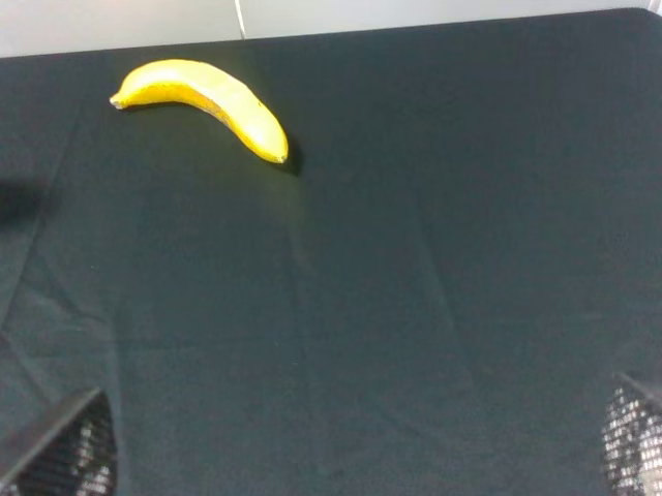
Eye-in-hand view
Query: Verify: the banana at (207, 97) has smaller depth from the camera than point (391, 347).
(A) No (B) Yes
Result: (A) No
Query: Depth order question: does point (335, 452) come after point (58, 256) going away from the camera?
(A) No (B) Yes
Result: (A) No
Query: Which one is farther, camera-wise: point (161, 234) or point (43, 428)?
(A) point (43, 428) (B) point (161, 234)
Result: (B) point (161, 234)
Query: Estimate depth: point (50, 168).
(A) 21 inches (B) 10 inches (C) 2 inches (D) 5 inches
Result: (A) 21 inches
